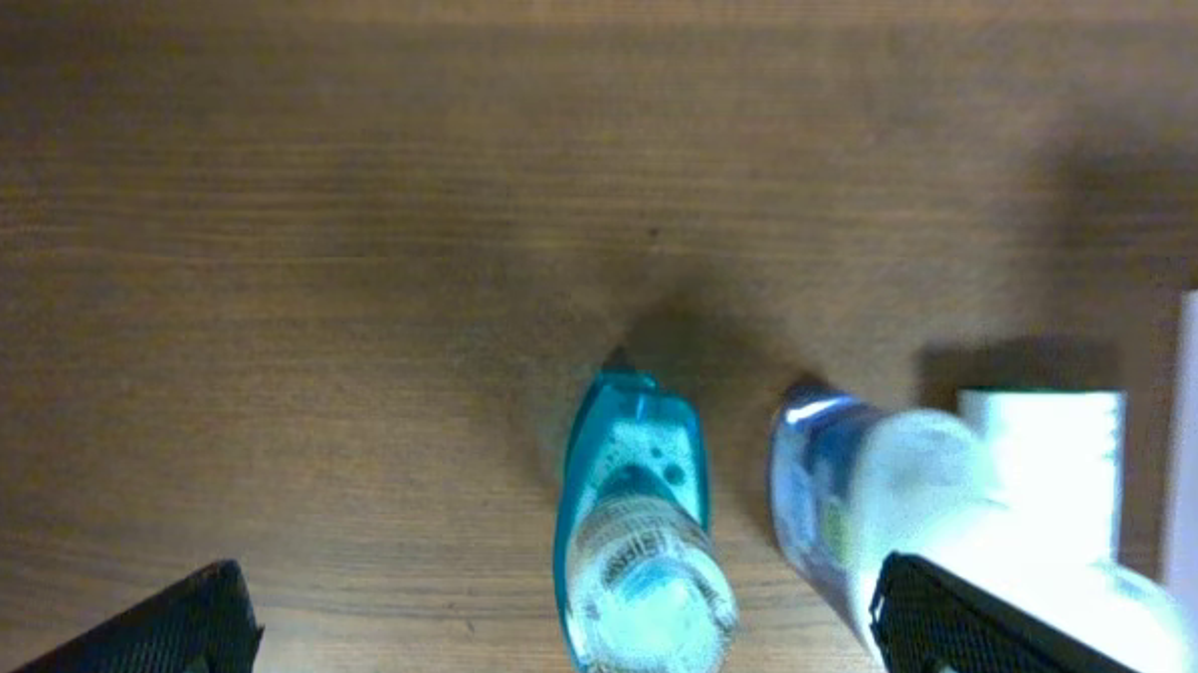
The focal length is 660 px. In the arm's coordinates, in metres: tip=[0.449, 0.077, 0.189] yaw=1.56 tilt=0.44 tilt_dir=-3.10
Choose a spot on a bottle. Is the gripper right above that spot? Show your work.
Bottle: at (640, 583)
Spot straight below the gripper: (583, 433)
Offset right in the image ≈ 0.016 m
Offset up in the image ≈ -0.024 m
Image right, in the arm's axes = (cos(yaw), sin(yaw)) = (cos(1.56), sin(1.56)) = (0.011, 1.000)
Image up, in the arm's axes = (-sin(yaw), cos(yaw)) = (-1.000, 0.011)
Move = offset right · image right + offset up · image up = 0.016 · (0.011, 1.000) + (-0.024) · (-1.000, 0.011) = (0.024, 0.016) m
Goal = tip + move = (0.449, 0.077) + (0.024, 0.016) = (0.473, 0.093) m
Length of the move = √(0.024² + 0.016²) = 0.029 m
Lined up (within 0.02 m)? 0.029 ≥ 0.02, so no
